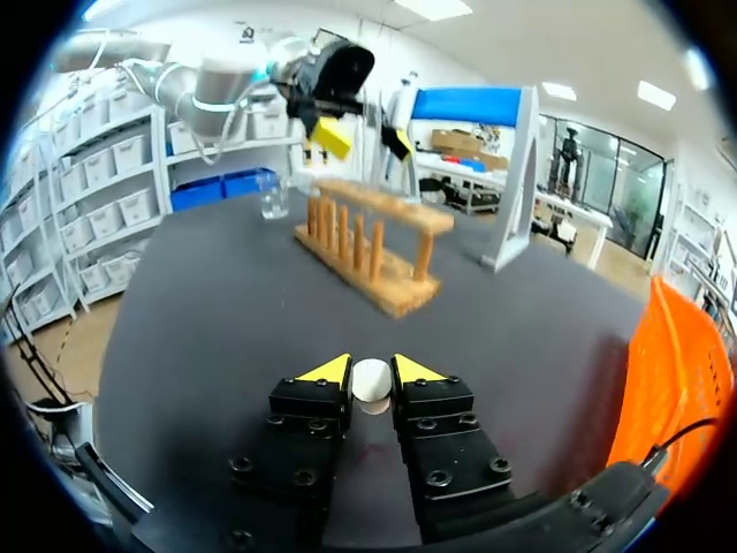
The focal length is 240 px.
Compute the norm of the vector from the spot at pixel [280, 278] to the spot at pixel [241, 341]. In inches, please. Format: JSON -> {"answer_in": 4}
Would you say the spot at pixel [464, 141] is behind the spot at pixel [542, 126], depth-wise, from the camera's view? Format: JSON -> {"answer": false}
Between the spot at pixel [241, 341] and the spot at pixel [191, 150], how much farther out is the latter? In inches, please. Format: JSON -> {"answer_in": 40}
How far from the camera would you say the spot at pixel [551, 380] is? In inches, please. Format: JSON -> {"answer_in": 6}
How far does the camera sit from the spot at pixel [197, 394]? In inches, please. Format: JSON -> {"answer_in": 5}
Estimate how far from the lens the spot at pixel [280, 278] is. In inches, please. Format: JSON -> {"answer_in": 11}
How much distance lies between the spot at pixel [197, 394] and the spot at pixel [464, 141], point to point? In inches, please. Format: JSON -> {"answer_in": 154}
